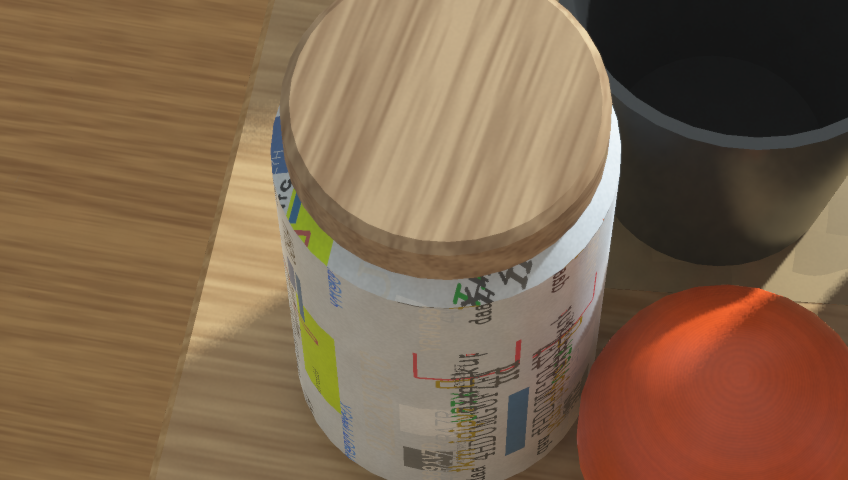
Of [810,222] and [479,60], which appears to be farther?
[810,222]

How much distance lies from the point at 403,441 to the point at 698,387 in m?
0.070

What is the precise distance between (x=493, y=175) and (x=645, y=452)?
0.086m

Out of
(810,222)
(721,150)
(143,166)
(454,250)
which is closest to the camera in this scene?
(454,250)

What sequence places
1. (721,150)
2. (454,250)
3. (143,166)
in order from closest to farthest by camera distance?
1. (454,250)
2. (721,150)
3. (143,166)

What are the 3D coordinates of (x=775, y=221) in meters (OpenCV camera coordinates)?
(0.082, -0.004, 0.601)

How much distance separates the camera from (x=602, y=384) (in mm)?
564

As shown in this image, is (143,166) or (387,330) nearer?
(387,330)

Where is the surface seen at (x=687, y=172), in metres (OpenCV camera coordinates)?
(0.058, -0.015, 0.570)

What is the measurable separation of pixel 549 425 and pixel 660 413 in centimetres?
4.4

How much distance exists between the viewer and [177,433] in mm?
613

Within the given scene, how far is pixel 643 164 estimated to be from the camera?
581 mm

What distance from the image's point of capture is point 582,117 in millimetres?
502

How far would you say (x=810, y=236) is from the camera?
2.082ft

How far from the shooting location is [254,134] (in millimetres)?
648

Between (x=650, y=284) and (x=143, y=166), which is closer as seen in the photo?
(x=650, y=284)

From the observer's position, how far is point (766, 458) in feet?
1.784

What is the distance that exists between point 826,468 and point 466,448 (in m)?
0.081

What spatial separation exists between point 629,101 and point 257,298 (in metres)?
0.122

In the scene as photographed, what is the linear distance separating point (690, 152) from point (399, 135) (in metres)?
0.085

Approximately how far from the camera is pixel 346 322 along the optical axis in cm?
52.9

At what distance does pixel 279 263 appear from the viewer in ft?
2.076

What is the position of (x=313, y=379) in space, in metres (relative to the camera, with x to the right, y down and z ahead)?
(-0.025, 0.032, 0.582)
